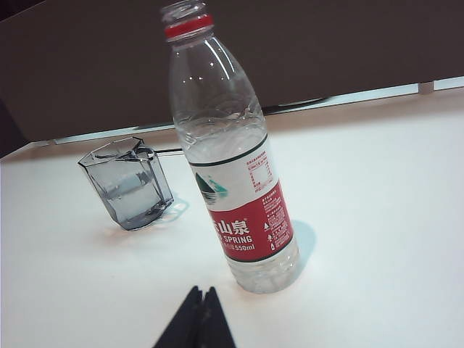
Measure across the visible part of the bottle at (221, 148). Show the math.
Actual size ≈ 6.1 cm
Edge pixels: (187, 160), (267, 133)
Size in pixels = √((267 - 187)² + (160 - 133)²) = 84 px
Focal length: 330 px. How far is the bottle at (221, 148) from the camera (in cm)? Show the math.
Depth = focal length × actual size / size in pixels = 330 × 6.1 / 84 = 24.0 cm
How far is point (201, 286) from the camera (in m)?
0.310
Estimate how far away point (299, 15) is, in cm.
55.8
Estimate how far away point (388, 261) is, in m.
0.273
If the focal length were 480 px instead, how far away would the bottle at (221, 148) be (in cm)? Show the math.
Depth = focal length × actual size / size in pixels = 480 × 6.1 / 84 = 34.9 cm
